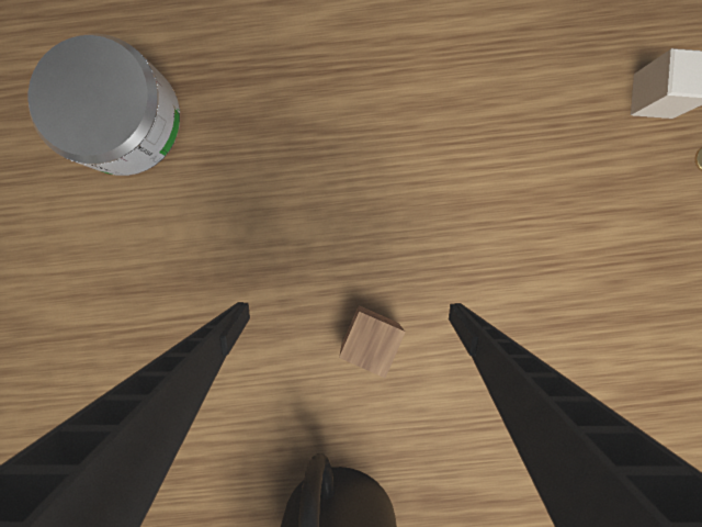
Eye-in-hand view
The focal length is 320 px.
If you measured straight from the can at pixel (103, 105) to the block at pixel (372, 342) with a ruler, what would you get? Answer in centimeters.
About 22.7 cm
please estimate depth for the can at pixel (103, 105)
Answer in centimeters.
About 20.3 cm
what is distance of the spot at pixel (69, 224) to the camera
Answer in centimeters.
About 23.8 cm
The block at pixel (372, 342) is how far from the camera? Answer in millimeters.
About 202 mm
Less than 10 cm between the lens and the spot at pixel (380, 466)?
No
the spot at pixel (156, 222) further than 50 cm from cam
No
